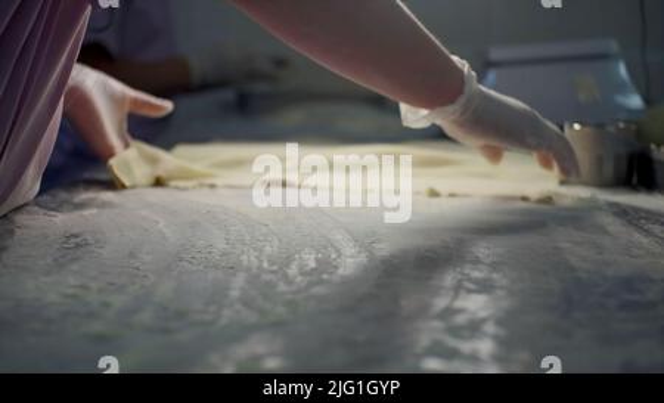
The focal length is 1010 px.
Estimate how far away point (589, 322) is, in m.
0.783
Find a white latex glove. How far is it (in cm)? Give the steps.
Pixel: (496, 126)
Opposite edges: (402, 104), (576, 158)
Size in pixels = sqrt((576 - 402)**2 + (158 - 104)**2) = 182 px
True size ~ 19.1 cm
Depth = focal length * true size / size in pixels = 1010 * 19.1 / 182 = 106.0 cm
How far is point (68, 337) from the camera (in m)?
0.766
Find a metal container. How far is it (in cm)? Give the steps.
Pixel: (604, 152)
Opposite edges: (565, 127), (633, 171)
Size in pixels = sqrt((633 - 565)**2 + (171 - 127)**2) = 81 px
True size ~ 9.9 cm
Depth = focal length * true size / size in pixels = 1010 * 9.9 / 81 = 123.4 cm
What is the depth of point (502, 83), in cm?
168.4
